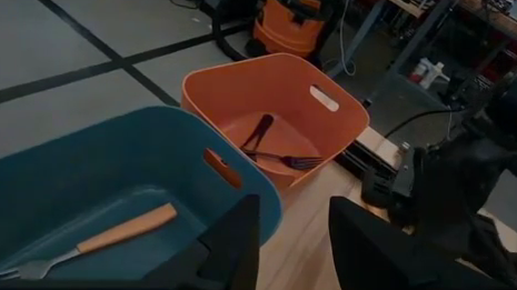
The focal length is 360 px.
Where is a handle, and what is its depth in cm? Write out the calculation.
Pixel: (143, 223)
Endpoints: (80, 252), (174, 210)
Apparent size = sqrt((174 - 80)^2 + (252 - 210)^2) = 103 px
True size ≈ 10.6 cm
Distance = focal length * true size / apparent size = 360 * 10.6 / 103 = 37.0 cm
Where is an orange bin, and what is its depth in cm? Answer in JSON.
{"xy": [274, 85], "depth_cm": 61.0}
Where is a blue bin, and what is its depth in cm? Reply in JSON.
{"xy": [7, 215], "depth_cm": 30.1}
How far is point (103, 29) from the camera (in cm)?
213.4
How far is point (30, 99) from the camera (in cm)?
154.2
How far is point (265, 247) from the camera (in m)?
0.456
